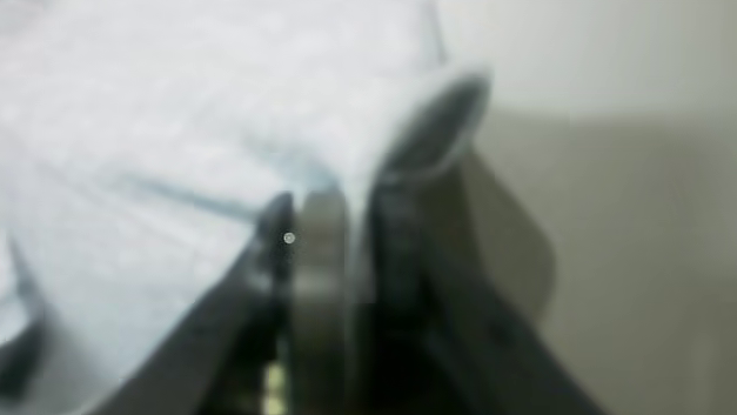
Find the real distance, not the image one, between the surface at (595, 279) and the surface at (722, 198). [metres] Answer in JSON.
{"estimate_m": 0.035}
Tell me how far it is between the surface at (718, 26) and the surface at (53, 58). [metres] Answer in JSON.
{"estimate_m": 0.187}
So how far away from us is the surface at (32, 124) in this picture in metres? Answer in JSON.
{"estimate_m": 0.202}
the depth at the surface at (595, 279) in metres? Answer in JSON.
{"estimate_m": 0.166}
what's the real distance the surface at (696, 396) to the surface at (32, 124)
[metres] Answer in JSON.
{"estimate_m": 0.205}
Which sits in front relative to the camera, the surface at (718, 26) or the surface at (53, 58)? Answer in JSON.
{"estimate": "surface at (718, 26)"}
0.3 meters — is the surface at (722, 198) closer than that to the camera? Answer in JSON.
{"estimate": true}
